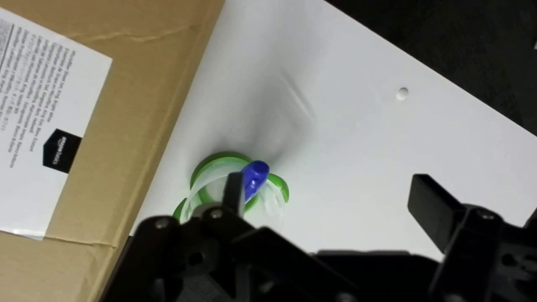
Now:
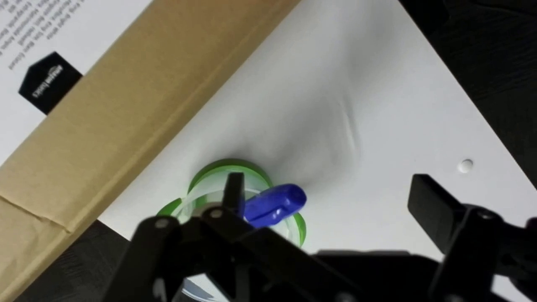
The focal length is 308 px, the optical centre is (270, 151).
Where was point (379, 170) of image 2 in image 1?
[334, 121]
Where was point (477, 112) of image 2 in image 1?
[396, 48]
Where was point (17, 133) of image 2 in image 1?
[53, 192]
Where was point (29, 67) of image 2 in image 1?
[43, 145]
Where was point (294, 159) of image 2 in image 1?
[264, 137]
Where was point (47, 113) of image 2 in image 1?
[67, 172]
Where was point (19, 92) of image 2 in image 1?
[43, 164]
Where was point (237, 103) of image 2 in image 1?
[202, 109]
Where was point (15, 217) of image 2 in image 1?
[74, 250]
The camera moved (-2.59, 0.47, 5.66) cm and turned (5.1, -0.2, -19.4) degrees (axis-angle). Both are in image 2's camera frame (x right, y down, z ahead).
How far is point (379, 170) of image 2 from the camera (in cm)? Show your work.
Same point in image 1: (334, 121)
Lens distortion: small
Corrected for the turn = (334, 121) rotated by (-5.1, 0.2, 19.4) degrees = (337, 171)
Shift in x = 337 - 379 = -42 px
Pixels from centre = 337 - 270 = 67 px
Depth = (focal length * move right - pixels from centre * move ahead) / shift = (308 * (-2.59) - 67 * 5.66) / (-42) = (-797.72 - 379.22) / (-42) = -1176.94 / (-42) = 28.0 cm
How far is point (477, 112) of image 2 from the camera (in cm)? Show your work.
Same point in image 1: (396, 48)
Lens distortion: small
Corrected for the turn = (396, 48) rotated by (-5.1, 0.2, 19.4) degrees = (417, 124)
Shift in x = 417 - 477 = -60 px
Pixels from centre = 417 - 270 = 147 px
Depth = (focal length * move right - pixels from centre * move ahead) / shift = (308 * (-2.59) - 147 * 5.66) / (-60) = (-797.72 - 832.02) / (-60) = -1629.74 / (-60) = 27.2 cm
